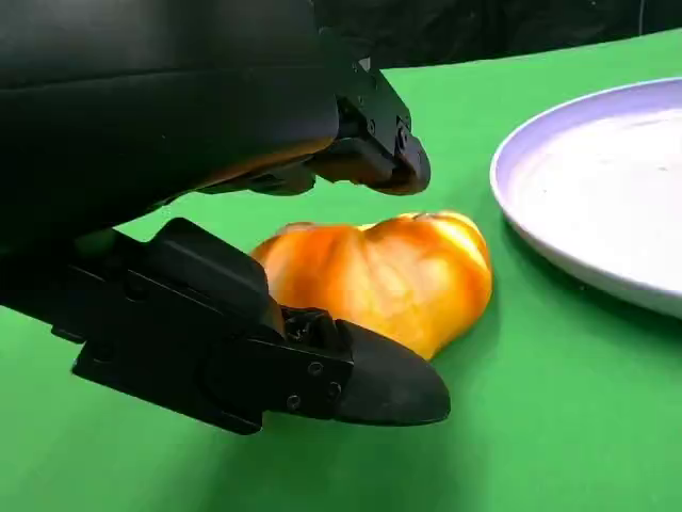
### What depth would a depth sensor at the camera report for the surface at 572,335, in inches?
That's 5.9 inches.

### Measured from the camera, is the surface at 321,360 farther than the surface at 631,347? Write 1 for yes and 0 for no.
0

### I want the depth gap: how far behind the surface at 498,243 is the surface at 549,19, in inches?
The surface at 549,19 is 20.2 inches farther back.

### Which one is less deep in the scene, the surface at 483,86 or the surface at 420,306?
The surface at 420,306 is closer.

